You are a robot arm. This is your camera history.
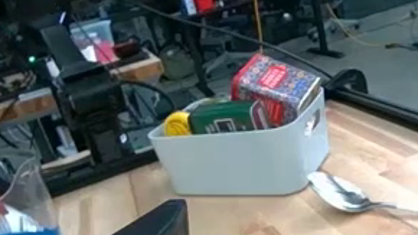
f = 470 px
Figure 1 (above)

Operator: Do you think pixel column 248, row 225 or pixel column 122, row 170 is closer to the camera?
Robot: pixel column 248, row 225
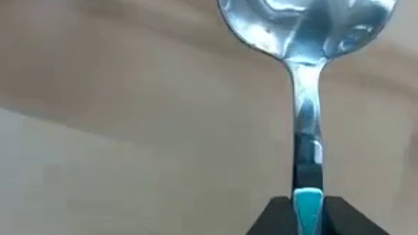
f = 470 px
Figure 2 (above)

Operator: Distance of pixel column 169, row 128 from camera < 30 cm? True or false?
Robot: True
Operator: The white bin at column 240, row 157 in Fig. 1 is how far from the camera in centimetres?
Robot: 51.7
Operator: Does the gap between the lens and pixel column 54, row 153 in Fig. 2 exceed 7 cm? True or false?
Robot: True
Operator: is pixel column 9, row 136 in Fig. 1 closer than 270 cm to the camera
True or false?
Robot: True
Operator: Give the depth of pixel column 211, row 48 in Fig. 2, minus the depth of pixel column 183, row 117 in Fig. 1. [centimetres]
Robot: -39.9
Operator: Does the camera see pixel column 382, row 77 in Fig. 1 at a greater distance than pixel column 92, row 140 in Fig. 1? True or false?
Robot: True
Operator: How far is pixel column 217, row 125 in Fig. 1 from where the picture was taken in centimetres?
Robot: 53.3
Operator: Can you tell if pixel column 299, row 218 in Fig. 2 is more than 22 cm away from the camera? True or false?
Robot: False
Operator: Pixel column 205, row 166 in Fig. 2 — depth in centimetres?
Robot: 16.8
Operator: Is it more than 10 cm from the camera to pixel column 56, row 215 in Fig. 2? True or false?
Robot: True
